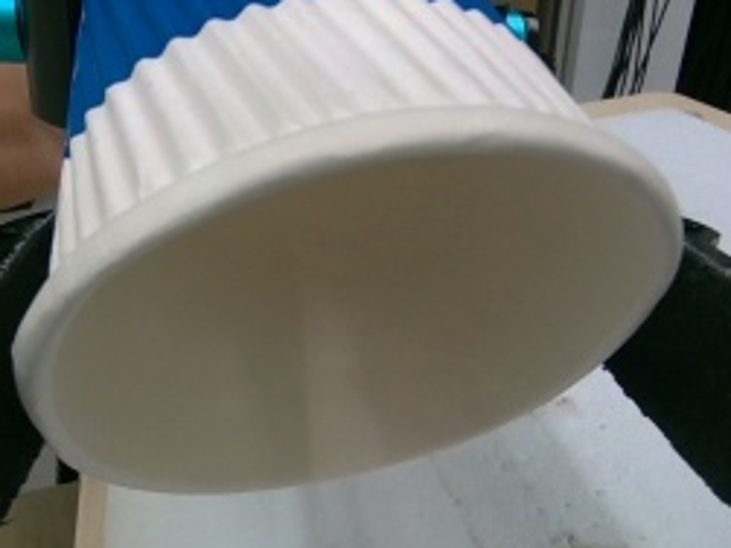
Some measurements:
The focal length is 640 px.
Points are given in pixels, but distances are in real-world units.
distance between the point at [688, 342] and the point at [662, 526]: 8 inches
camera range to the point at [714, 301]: 3 inches
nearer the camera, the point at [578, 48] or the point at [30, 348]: the point at [30, 348]
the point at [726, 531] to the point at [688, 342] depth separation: 6 inches
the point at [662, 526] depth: 10 inches
